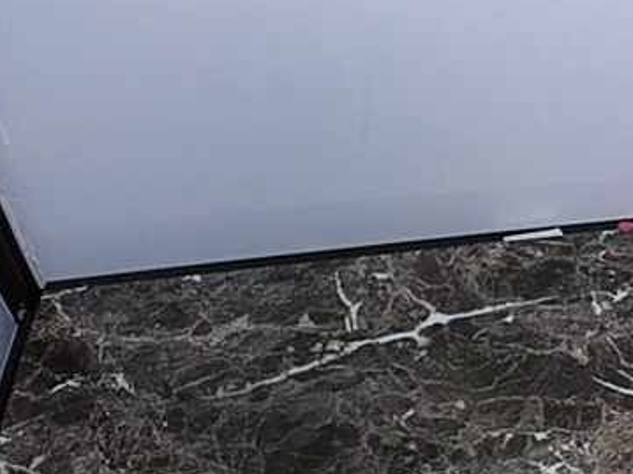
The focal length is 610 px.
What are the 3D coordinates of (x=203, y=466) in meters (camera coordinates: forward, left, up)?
(0.387, 0.079, -0.153)

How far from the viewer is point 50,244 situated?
55.0cm

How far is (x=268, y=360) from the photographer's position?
0.457 m

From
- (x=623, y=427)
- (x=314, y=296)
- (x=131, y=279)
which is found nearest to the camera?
(x=623, y=427)

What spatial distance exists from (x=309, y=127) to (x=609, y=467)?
0.345m

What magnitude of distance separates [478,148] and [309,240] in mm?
175

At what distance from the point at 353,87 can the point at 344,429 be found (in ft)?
0.856

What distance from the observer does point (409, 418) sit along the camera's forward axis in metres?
0.401

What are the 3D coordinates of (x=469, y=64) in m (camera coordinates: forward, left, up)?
(0.464, -0.121, 0.140)

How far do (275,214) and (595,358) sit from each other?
11.75 inches

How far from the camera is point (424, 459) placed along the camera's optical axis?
0.375 m

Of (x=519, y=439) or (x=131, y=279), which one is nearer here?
(x=519, y=439)

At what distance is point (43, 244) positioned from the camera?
0.550 meters

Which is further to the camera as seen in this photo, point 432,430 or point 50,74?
point 50,74

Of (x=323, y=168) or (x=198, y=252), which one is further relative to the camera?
(x=198, y=252)

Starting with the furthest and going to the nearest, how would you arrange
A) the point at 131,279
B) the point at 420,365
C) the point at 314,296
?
the point at 131,279 > the point at 314,296 > the point at 420,365

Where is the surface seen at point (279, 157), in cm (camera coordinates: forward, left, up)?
(50.8, 3.2, 6.7)

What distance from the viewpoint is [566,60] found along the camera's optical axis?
0.462 metres

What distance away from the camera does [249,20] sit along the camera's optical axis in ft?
1.429

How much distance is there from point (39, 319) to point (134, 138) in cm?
18.7

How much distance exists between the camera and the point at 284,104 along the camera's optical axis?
47.9 centimetres

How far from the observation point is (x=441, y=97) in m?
0.481

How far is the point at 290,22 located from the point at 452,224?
24.5 cm
